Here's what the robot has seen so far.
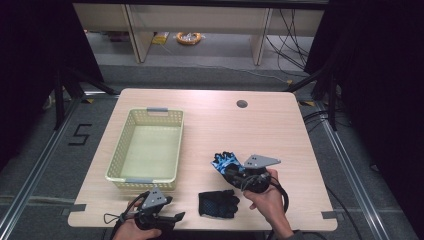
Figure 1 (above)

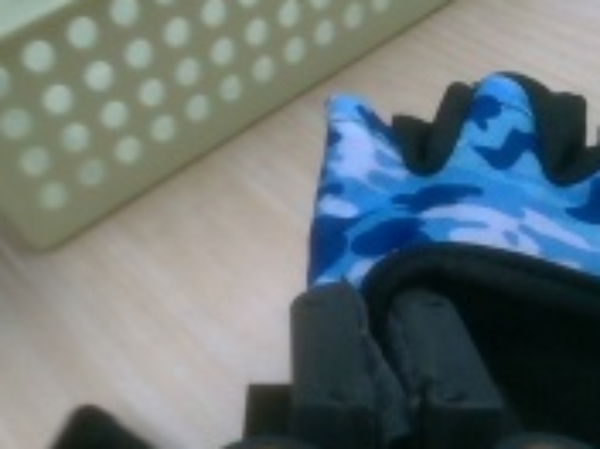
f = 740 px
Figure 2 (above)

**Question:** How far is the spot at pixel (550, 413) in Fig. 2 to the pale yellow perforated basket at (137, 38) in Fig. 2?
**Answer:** As the crow flies, the spot at pixel (550, 413) in Fig. 2 to the pale yellow perforated basket at (137, 38) in Fig. 2 is 185 millimeters.

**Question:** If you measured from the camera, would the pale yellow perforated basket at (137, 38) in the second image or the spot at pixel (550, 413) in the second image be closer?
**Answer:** Of the pale yellow perforated basket at (137, 38) in the second image and the spot at pixel (550, 413) in the second image, the lower depth value goes to the spot at pixel (550, 413) in the second image.

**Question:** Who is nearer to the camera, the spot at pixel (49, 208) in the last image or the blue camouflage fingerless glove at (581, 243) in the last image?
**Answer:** When the spot at pixel (49, 208) in the last image and the blue camouflage fingerless glove at (581, 243) in the last image are compared by distance to the camera, the closer is the blue camouflage fingerless glove at (581, 243) in the last image.

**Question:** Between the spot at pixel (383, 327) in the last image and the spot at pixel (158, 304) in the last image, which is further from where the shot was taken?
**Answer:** Between the spot at pixel (383, 327) in the last image and the spot at pixel (158, 304) in the last image, the one that lies farther from the camera is the spot at pixel (158, 304) in the last image.

